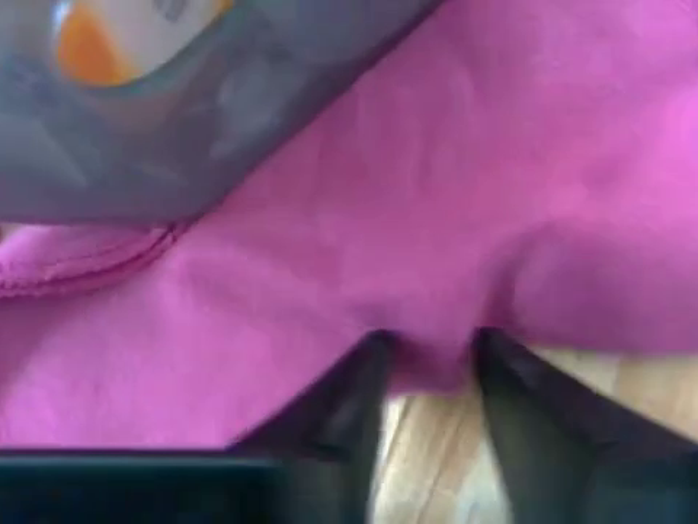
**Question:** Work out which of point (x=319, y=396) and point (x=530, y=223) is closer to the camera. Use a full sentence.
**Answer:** Between point (x=319, y=396) and point (x=530, y=223), the one that comes first in depth is point (x=319, y=396).

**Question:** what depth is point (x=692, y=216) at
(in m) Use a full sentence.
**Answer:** The image puts point (x=692, y=216) at a depth of 0.089 meters.

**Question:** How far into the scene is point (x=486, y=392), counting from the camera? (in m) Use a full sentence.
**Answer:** The depth of point (x=486, y=392) is 0.095 meters.

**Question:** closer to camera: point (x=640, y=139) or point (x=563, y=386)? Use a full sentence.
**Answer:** Depth-wise, of point (x=640, y=139) and point (x=563, y=386), the nearer is point (x=563, y=386).

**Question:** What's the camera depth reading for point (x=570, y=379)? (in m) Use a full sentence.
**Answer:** Point (x=570, y=379) sits 0.076 meters from the camera.

